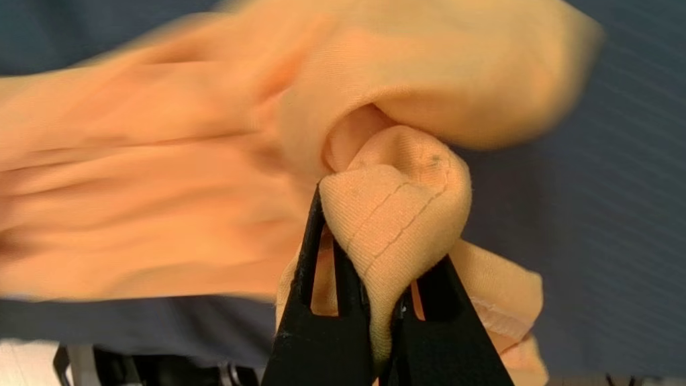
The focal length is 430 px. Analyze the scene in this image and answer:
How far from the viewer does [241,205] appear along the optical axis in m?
0.224

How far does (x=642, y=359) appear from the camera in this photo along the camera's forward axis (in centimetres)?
25.7

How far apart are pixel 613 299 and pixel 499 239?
0.071 meters

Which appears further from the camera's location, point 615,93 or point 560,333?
point 560,333

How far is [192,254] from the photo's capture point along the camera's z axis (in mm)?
238

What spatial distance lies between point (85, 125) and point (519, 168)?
0.226m

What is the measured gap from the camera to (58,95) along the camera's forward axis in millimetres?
226

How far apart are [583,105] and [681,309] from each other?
4.97 inches

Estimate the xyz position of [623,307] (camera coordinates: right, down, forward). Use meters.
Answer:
(0.153, 0.063, 0.241)

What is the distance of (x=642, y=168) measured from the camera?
0.690 feet

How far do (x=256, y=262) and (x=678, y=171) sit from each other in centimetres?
21.1

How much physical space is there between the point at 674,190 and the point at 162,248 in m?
0.264

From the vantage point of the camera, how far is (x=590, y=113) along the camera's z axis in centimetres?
20.8

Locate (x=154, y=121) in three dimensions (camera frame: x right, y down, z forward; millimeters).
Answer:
(-96, -36, 217)

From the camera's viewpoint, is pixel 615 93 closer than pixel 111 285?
Yes

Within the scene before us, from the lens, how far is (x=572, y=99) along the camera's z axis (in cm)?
20.8

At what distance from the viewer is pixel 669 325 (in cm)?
24.1

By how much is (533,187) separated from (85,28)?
25.9 centimetres

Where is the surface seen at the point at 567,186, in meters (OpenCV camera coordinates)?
(0.112, -0.003, 0.220)

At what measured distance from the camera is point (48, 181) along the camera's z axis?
0.237m
